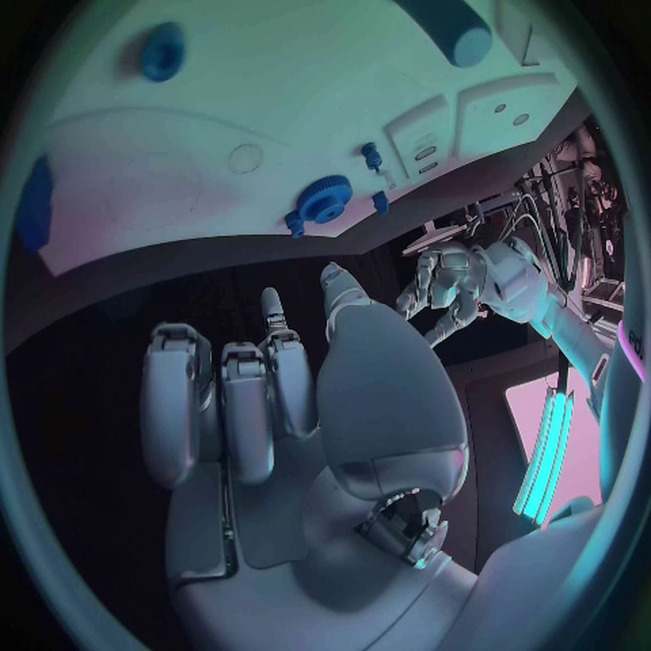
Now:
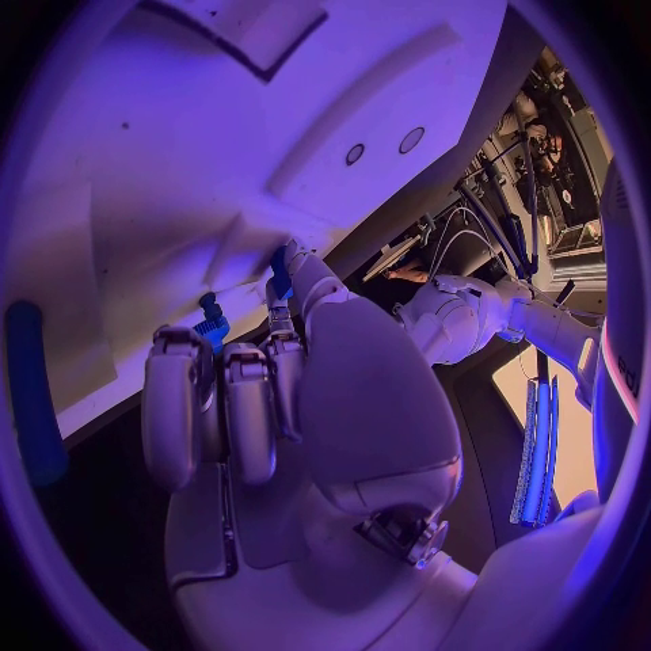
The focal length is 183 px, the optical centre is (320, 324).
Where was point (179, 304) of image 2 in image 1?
[358, 135]
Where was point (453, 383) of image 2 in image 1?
[465, 386]
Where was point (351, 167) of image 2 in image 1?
[490, 116]
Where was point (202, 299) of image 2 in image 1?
[367, 147]
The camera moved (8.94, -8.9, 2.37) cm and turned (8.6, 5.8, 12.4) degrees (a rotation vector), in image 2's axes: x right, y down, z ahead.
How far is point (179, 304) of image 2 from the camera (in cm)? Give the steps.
Match in image 1: (358, 135)
Lens distortion: too large to triangulate
Depth ≈ 10.2 cm
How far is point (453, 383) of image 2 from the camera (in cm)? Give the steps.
Match in image 1: (465, 386)
Lens distortion: too large to triangulate
Depth ≈ 214.6 cm
